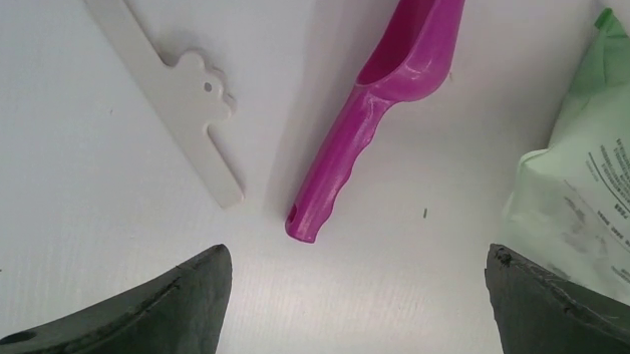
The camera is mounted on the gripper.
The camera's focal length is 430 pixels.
Nearest to the fingers out of the white clip and the magenta scoop?

The magenta scoop.

How far ahead of the fingertips, in the direction they point, is the green bag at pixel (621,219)?

0.126 m.

Is the tool tip left of the green bag? (yes/no)

Yes.

